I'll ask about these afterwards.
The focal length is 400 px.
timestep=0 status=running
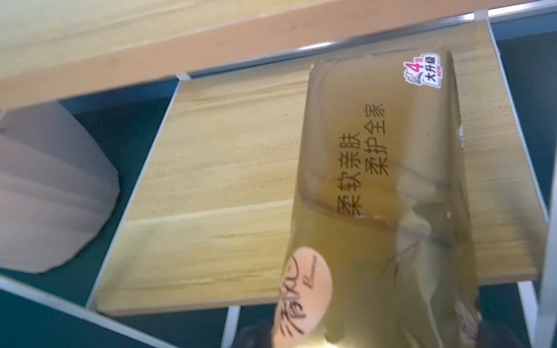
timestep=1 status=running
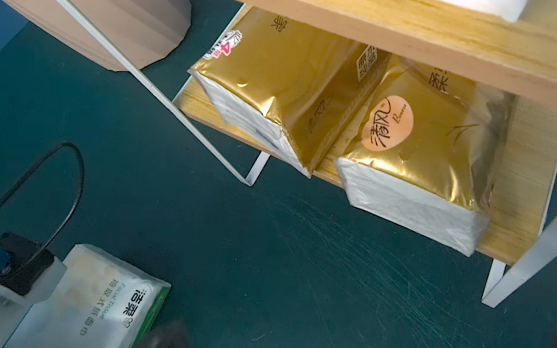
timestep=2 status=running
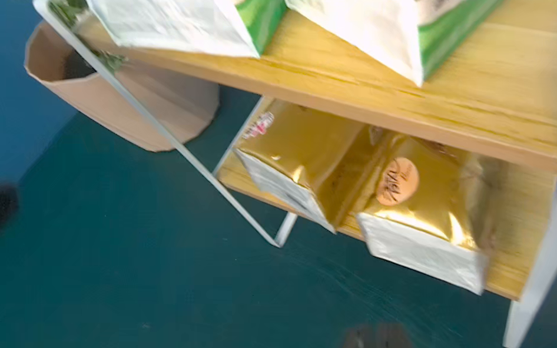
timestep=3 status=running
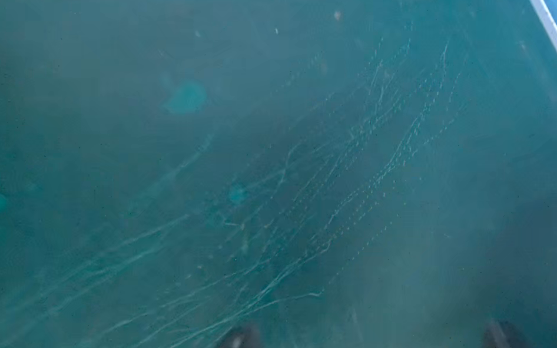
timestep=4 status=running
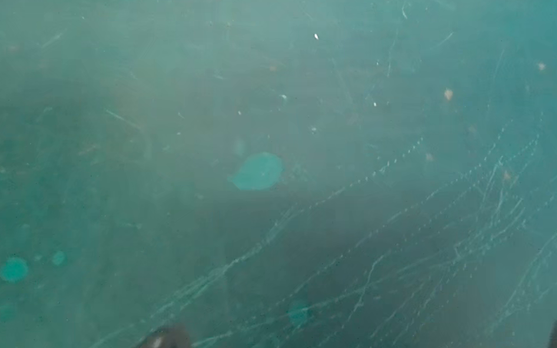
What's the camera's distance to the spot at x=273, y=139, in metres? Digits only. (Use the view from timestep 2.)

0.299

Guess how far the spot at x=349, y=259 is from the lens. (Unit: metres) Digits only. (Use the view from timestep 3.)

0.198

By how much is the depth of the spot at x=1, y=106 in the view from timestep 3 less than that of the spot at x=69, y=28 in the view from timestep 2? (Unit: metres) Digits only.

0.060

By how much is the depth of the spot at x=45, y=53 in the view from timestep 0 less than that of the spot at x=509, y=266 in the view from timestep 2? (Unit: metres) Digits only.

0.135

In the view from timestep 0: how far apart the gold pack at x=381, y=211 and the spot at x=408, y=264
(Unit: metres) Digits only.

0.024

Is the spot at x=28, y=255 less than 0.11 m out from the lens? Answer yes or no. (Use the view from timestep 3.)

no

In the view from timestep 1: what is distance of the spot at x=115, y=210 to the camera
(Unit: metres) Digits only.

0.528

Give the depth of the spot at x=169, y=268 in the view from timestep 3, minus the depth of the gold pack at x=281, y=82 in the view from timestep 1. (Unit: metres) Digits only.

-0.040

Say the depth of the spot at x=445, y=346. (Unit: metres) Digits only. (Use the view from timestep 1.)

0.367

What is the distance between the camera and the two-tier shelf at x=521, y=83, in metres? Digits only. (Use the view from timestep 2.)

0.144

